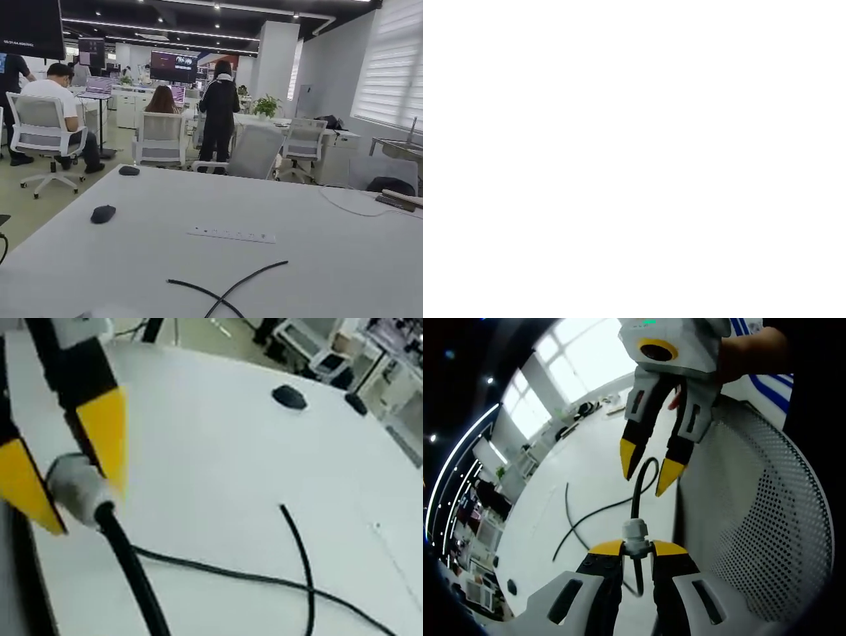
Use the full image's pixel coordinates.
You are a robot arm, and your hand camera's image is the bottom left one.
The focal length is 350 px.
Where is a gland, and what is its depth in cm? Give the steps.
Location: (76, 484)
Edge pixels: (66, 509), (98, 470)
Span in the image = √((98 - 66)² + (509 - 470)²) = 50 px
Real span ≈ 1.9 cm
Distance from the camera = focal length · real span / span in the image = 350 · 1.9 / 50 = 13.3 cm
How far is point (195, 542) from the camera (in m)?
0.385
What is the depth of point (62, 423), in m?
0.426
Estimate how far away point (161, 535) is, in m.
0.372
